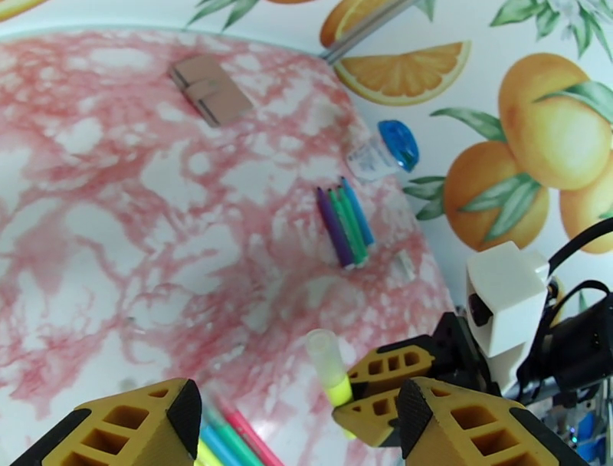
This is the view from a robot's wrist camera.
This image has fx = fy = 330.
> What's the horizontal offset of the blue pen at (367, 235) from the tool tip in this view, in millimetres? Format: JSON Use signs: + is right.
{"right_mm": 103}
